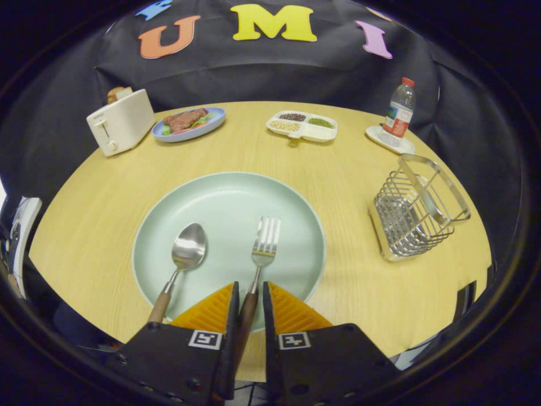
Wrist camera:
Input: Based on this photo, what's the distance between the fork @ (262,248) and the plate @ (226,197)?
a) 90 mm
b) 61 mm
Output: a
Input: I need the actual distance from the spot at (258,132) to the spot at (272,158), not the on-screen one.
a) 467 mm
b) 123 mm
c) 239 mm
Output: b
Input: What depth would a depth sensor at the camera report for the fork @ (262,248)?
a) 1276 mm
b) 670 mm
c) 184 mm
d) 351 mm
Output: c
Input: Would you say the plate @ (226,197) or the spot at (258,132) is farther from the camera?
a) the spot at (258,132)
b) the plate @ (226,197)
Output: a
Input: Let me know the depth of the spot at (401,128).
a) 145 mm
b) 310 mm
c) 663 mm
d) 68 mm
Output: b
